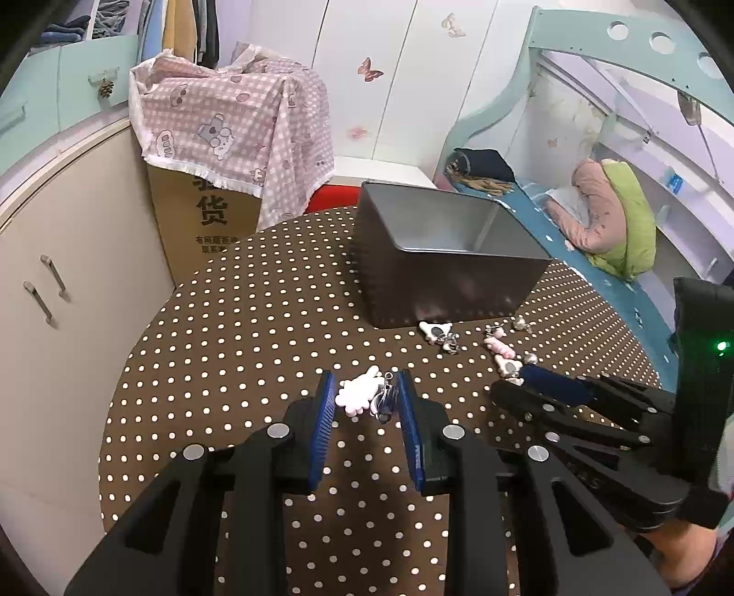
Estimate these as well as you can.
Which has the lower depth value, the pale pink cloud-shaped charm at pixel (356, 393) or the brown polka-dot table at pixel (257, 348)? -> The pale pink cloud-shaped charm is closer to the camera.
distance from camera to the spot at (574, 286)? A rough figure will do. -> About 311 millimeters.
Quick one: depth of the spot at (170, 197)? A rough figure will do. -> I'd say 668 millimeters.
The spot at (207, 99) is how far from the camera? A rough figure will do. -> Somewhere near 471 millimeters.
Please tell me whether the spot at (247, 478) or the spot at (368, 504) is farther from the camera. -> My answer is the spot at (368, 504).
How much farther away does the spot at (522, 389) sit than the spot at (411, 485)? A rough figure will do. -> The spot at (522, 389) is farther by 20 millimeters.
